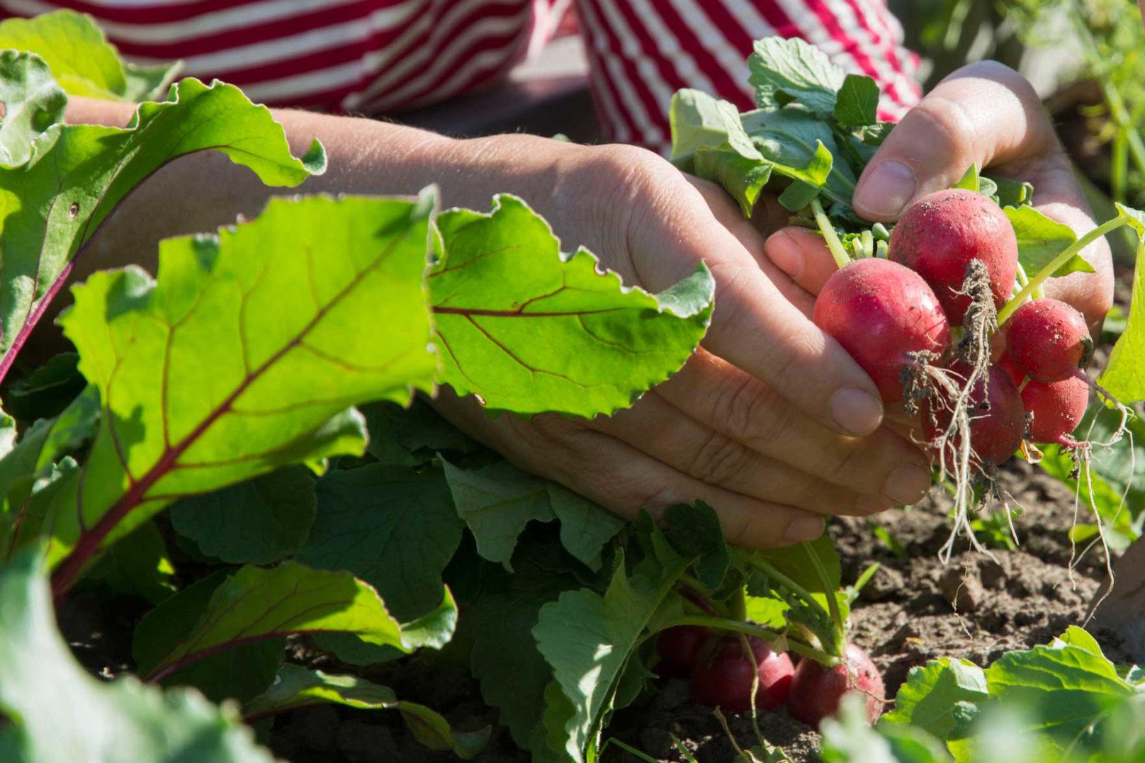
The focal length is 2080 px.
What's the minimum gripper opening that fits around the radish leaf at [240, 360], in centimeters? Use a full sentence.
The span of the radish leaf at [240, 360] from edge to edge is 8.4 centimeters.
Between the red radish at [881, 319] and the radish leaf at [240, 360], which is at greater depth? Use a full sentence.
Of the two, the red radish at [881, 319] and the radish leaf at [240, 360], the farther is the red radish.
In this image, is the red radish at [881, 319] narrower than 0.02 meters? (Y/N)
N.
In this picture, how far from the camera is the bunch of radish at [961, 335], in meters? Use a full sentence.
From the lens, the bunch of radish at [961, 335] is about 0.500 meters away.
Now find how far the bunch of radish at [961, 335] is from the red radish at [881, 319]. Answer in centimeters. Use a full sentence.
As the crow flies, the red radish at [881, 319] to the bunch of radish at [961, 335] is 2.6 centimeters.
